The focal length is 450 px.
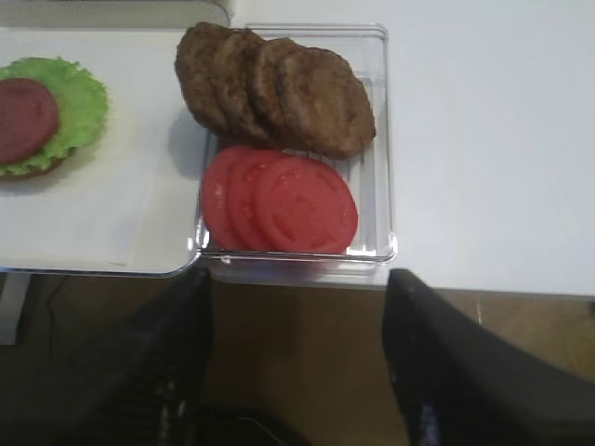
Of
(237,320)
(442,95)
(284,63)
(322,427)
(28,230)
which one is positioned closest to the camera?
(284,63)

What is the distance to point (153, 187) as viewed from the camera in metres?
0.36

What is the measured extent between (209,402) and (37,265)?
0.84 meters

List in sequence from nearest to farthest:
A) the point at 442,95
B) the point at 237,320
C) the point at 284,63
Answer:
the point at 284,63
the point at 442,95
the point at 237,320

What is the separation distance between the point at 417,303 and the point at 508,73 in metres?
0.36

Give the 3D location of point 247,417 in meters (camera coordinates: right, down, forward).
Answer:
(-0.113, 0.450, 0.985)

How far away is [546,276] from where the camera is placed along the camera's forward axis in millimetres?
329

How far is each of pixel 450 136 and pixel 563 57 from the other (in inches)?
5.21

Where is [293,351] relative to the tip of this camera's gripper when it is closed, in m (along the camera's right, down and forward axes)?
(-0.016, 0.320, 0.976)

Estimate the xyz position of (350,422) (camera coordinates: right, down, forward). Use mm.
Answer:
(115, 483, 1035)

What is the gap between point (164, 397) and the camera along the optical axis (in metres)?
0.08

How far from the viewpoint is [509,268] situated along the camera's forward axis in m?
0.33

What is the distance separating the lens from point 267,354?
109.9 centimetres

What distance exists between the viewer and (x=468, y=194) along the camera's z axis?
1.165 ft

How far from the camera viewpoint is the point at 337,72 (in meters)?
0.36

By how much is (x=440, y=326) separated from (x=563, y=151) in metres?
0.34

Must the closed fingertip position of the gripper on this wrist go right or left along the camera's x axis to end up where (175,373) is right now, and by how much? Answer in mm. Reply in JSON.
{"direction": "left", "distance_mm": 25}

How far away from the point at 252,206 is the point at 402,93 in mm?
176

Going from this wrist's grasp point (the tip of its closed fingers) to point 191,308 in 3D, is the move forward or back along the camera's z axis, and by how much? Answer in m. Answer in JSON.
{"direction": "back", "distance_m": 0.022}

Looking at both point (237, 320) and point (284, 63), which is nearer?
point (284, 63)

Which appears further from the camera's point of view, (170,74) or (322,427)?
(322,427)

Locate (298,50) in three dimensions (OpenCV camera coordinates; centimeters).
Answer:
(-0.1, -11.8, 34.0)

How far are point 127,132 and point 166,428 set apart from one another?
0.34m

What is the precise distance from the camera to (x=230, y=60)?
12.68 inches

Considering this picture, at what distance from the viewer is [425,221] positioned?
1.142ft

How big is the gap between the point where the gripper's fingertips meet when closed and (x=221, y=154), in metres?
0.21

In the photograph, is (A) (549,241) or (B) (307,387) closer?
(A) (549,241)
